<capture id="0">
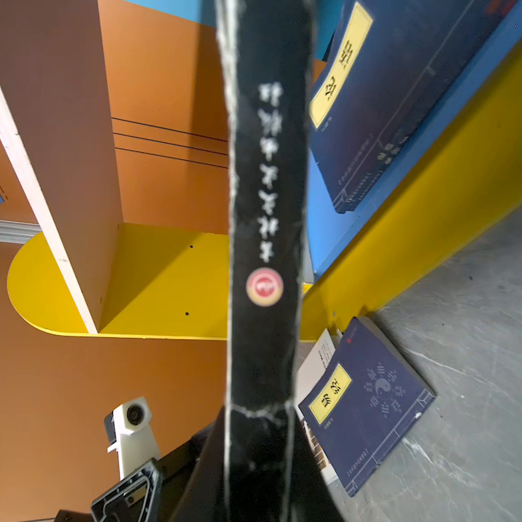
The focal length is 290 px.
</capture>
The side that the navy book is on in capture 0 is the right.
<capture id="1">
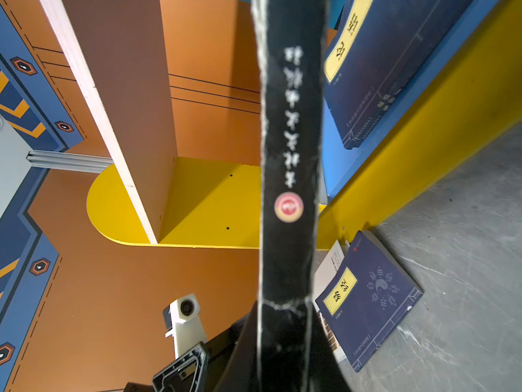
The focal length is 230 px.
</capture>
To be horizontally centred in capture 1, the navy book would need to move left.
